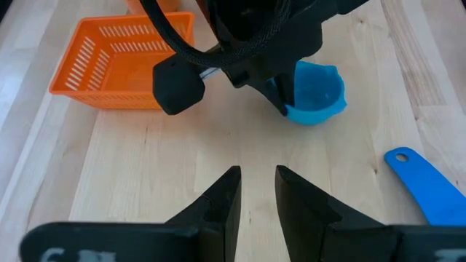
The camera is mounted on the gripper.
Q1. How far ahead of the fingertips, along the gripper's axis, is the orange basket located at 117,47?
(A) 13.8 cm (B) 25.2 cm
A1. (B)

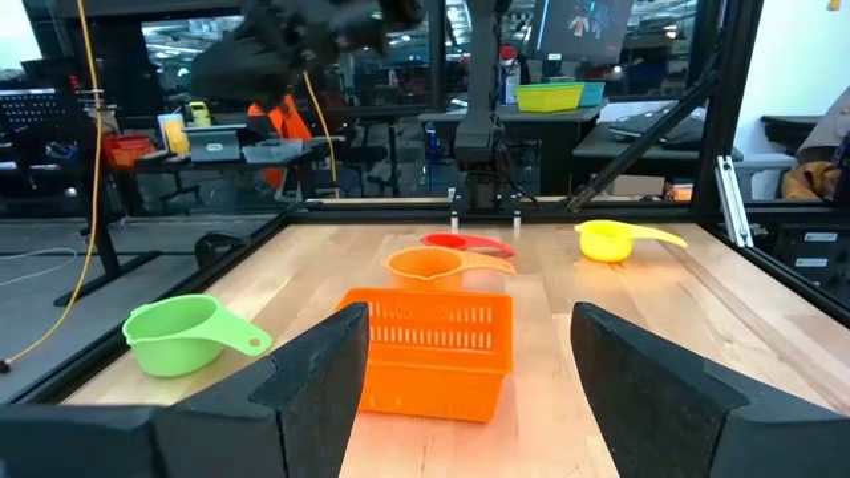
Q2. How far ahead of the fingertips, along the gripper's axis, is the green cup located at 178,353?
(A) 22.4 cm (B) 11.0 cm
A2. (A)

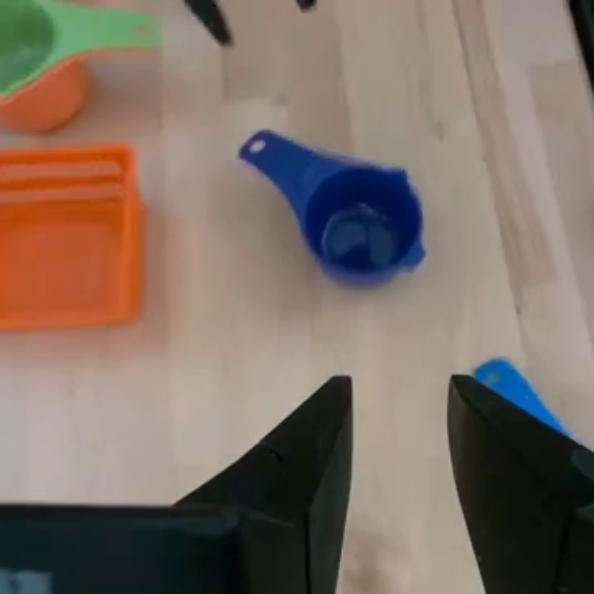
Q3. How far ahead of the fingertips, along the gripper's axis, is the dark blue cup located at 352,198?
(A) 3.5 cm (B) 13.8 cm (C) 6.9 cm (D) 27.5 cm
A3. (D)

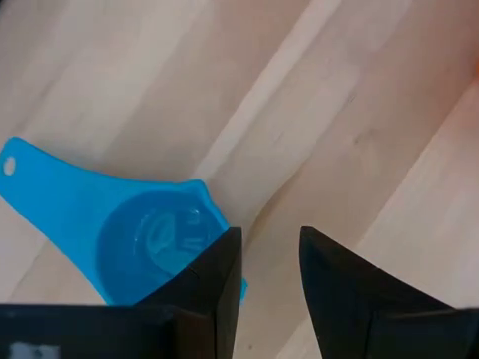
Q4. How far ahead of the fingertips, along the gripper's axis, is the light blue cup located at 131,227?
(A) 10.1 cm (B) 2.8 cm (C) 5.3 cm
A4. (C)

